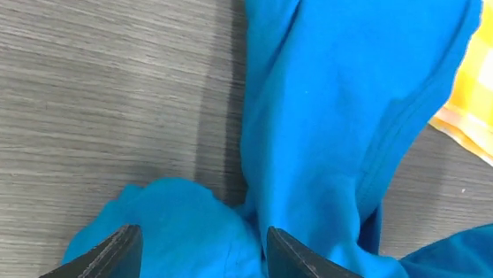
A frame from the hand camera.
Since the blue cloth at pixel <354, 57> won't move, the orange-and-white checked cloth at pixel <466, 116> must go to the left in the image to meet it.
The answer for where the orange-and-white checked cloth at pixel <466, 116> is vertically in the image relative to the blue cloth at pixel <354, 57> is down.
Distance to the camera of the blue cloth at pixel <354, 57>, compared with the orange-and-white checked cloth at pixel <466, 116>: closer.
